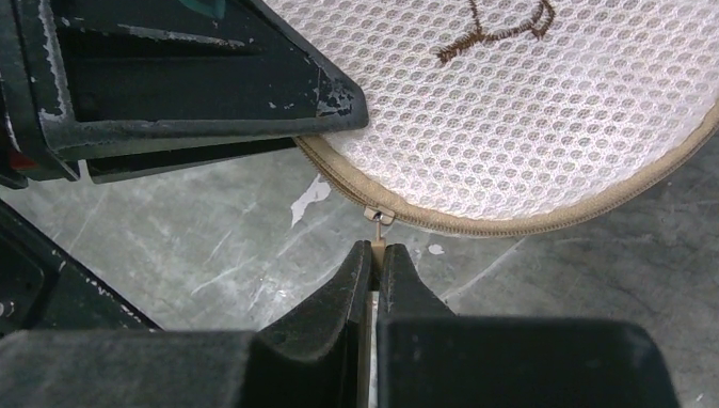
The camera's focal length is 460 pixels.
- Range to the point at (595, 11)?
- 12.8 centimeters, roughly.
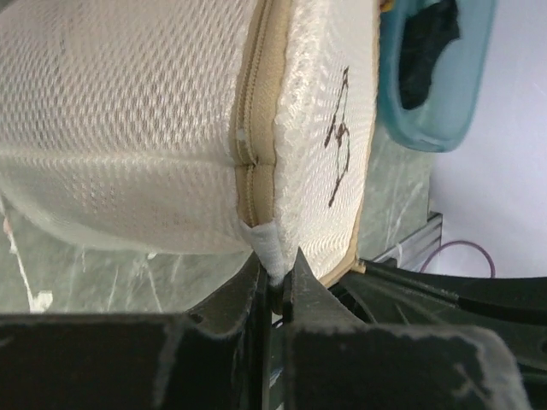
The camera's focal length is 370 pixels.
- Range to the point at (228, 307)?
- 8.3 centimeters, roughly.
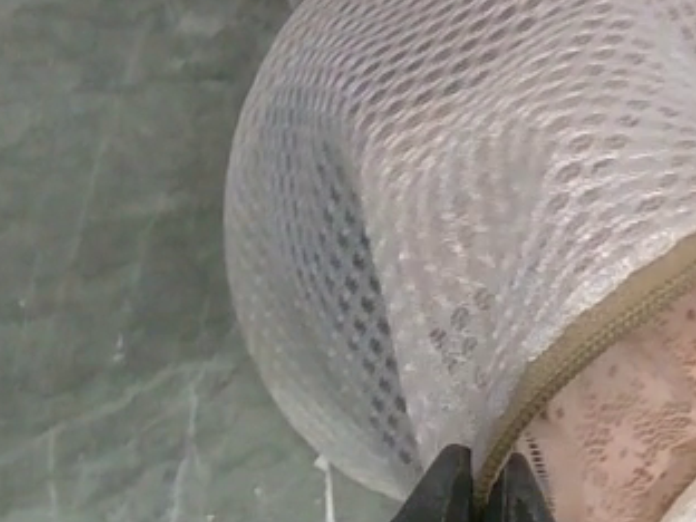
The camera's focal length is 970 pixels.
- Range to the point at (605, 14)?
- 16.5 centimeters, roughly.
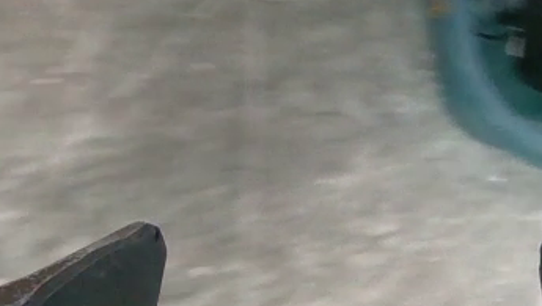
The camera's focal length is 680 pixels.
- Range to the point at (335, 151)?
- 45.9 centimeters, roughly.
